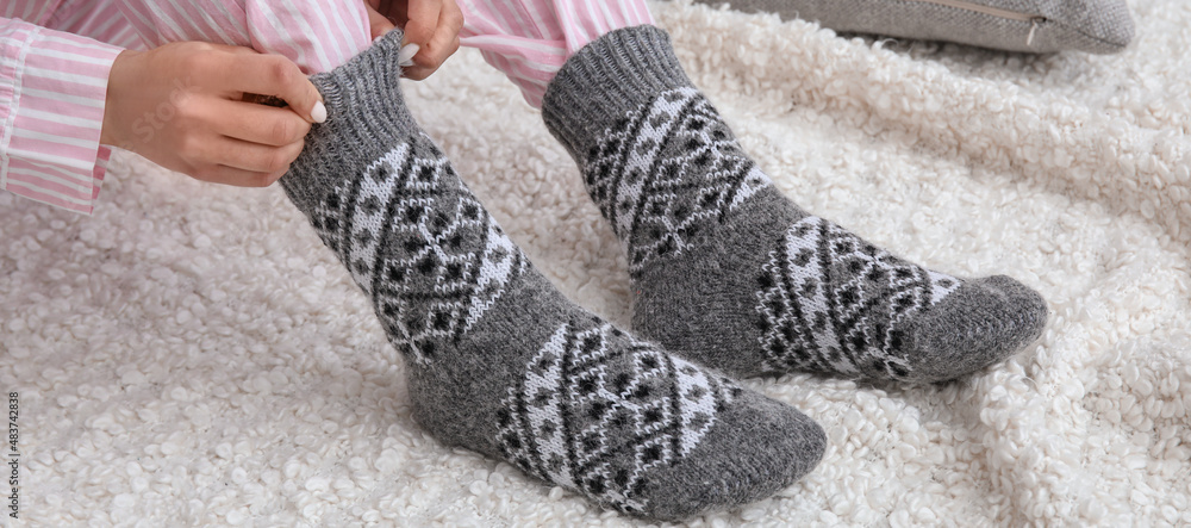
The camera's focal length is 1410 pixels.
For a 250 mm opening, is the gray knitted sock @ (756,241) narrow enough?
Yes
